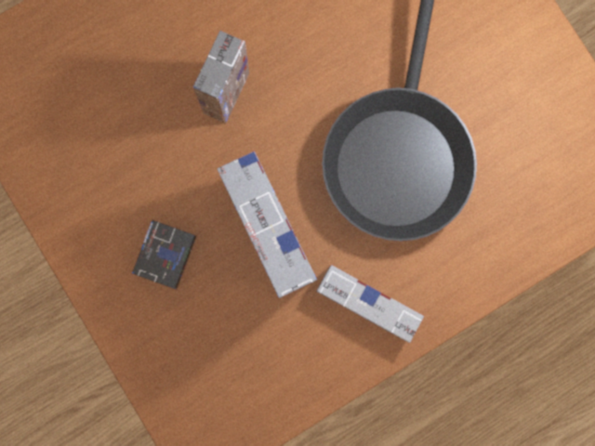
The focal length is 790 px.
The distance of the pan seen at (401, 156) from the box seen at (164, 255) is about 0.41 metres.
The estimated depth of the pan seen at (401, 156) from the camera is 1.27 metres.
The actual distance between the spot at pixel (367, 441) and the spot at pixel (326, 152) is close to 1.07 metres.
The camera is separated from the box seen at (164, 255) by 1.22 metres.
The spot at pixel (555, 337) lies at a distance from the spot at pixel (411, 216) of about 1.01 metres.
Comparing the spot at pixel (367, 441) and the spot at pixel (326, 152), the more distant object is the spot at pixel (367, 441).
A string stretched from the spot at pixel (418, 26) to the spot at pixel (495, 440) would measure 1.25 metres.
